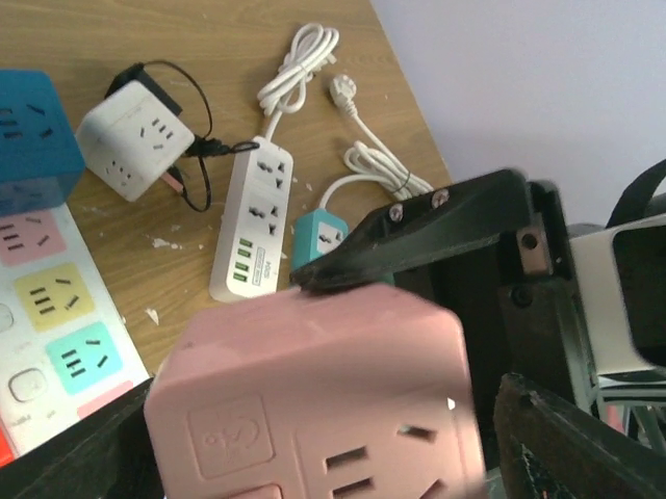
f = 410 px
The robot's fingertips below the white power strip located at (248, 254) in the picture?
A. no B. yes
B

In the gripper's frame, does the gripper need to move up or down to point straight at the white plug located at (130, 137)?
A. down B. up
B

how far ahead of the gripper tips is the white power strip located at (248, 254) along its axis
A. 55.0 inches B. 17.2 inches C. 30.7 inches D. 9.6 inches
D

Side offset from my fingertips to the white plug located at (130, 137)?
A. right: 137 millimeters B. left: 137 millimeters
B

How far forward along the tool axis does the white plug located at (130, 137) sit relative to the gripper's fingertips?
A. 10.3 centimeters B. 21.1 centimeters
B

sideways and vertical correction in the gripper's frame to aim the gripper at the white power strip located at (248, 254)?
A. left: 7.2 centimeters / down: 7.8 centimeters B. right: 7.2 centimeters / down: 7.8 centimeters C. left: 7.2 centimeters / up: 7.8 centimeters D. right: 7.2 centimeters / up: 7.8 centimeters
A

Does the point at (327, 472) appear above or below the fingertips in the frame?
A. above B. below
B

